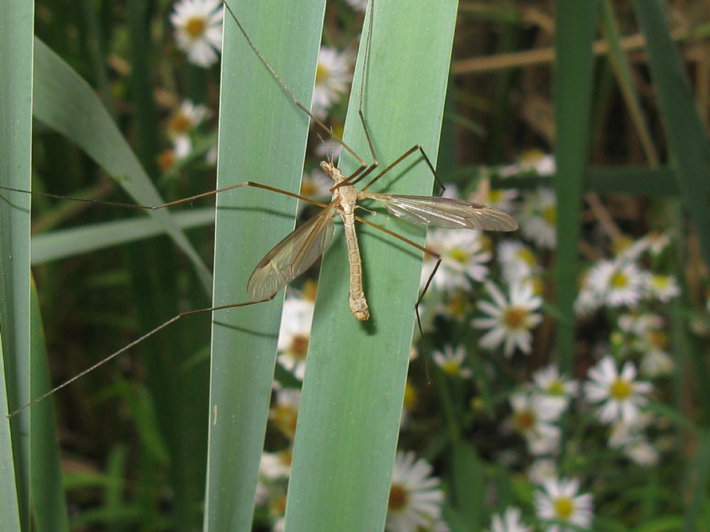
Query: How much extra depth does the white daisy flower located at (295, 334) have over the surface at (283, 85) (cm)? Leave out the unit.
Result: 7.1
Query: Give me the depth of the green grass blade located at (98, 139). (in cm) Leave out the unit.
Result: 15.6
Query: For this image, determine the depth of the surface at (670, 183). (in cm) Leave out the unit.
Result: 20.7
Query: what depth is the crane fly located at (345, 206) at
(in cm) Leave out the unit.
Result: 17.0
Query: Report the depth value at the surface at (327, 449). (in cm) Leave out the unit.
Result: 14.1
